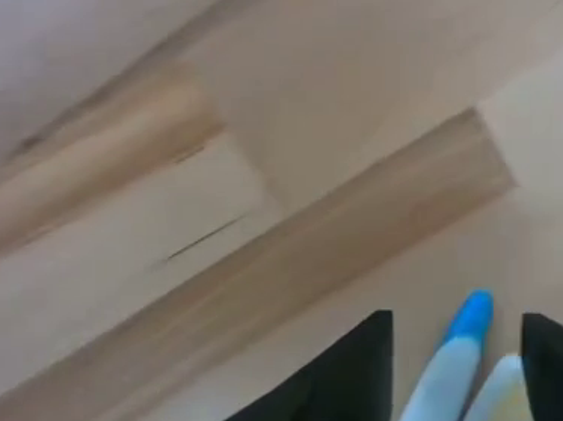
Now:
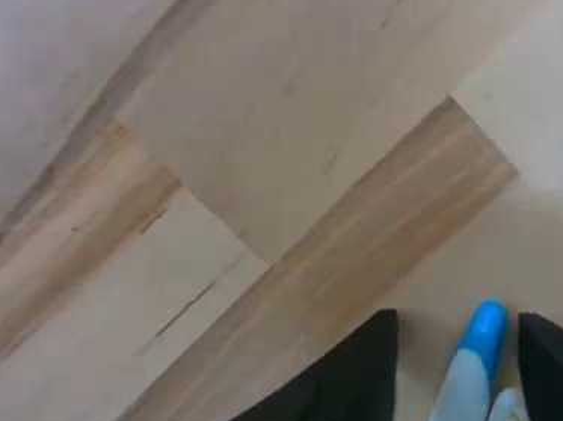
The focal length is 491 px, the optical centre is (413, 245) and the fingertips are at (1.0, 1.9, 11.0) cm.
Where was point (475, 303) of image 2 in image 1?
[465, 294]
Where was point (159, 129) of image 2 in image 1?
[218, 80]
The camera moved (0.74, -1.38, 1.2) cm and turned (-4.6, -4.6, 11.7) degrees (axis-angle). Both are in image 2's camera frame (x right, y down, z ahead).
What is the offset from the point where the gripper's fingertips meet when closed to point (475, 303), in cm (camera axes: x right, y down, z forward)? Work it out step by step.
In image 1: (465, 294)
Lens distortion: small
Without the rotation = (465, 294) rotated by (4.6, 4.6, -11.7) degrees = (510, 239)
Shift in y = 239 − 303 = -64 px
Pixels from centre = 239 − 245 = -6 px
Depth = (focal length × move down − pixels from centre × move ahead) / shift = (491 × (-1.38) − (-6) × 1.2) / (-64) = (-677.58 − (-7.2)) / (-64) = -670.38 / (-64) = 10.5 cm
Right of the camera = (x − centre x) × depth / focal length = (475 − 413) × 10.5 / 491 = 1.3 cm
Down from the camera = (y − centre y) × depth / focal length = (303 − 245) × 10.5 / 491 = 1.2 cm
Offset = (right, down, depth) − fingertips = (1.3, 1.2, 10.5) − (1.0, 1.9, 11.0) = (0.3, -0.7, -0.5) cm
Between the fingers? yes
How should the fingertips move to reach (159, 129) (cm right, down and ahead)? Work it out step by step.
In image 1: (218, 80)
Lens distortion: small
Without the rotation = (218, 80) rotated by (4.6, 4.6, -11.7) degrees = (225, 80)
Shift in x = 225 − 159 = 66 px
Pixels from centre = 225 − 413 = -188 px
Depth = (focal length × move right − pixels from centre × move ahead) / shift = (491 × 0.74 − (-188) × 1.2) / 66 = (363.34 − (-225.6)) / 66 = 588.94 / 66 = 8.9 cm
Right of the camera = (x − centre x) × depth / focal length = (159 − 413) × 8.9 / 491 = -4.6 cm
Down from the camera = (y − centre y) × depth / focal length = (129 − 245) × 8.9 / 491 = -2.1 cm
Offset = (right, down, depth) − fingertips = (-4.6, -2.1, 8.9) − (1.0, 1.9, 11.0) = (-5.6, -4.0, -2.1) cm
Between the fingers? no
